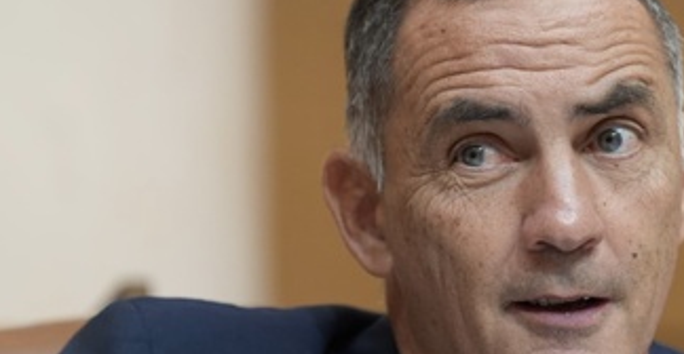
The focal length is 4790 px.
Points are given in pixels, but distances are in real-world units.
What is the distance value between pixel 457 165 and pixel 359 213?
0.49 m

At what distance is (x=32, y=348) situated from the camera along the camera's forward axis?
21.6 feet

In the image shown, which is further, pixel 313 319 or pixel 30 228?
pixel 30 228

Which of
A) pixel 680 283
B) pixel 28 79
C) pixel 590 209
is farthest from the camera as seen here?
pixel 680 283

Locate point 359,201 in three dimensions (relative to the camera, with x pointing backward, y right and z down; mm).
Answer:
(-6616, 25, 34)

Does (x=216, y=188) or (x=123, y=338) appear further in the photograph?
(x=216, y=188)

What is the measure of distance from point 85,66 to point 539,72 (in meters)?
4.74

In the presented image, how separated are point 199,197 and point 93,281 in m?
0.41

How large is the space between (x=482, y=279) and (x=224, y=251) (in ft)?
17.8

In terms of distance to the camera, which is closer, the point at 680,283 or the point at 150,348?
the point at 150,348

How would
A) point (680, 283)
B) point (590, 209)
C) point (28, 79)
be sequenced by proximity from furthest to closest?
1. point (680, 283)
2. point (28, 79)
3. point (590, 209)

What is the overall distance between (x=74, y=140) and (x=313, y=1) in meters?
6.40

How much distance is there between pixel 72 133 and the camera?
420 inches

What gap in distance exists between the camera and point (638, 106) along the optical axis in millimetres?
6153

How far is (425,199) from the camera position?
6.19 m

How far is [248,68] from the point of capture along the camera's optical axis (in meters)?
11.5

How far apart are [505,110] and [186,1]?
5201 millimetres

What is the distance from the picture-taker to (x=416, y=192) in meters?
6.22

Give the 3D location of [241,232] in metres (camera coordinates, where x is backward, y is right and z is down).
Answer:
(-11.50, -0.24, 0.13)

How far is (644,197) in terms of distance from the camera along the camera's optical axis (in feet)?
20.1

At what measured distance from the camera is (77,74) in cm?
1070

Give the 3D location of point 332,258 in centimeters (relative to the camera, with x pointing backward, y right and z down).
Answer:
(-1710, -3, 29)

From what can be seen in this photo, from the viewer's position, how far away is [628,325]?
19.8 ft
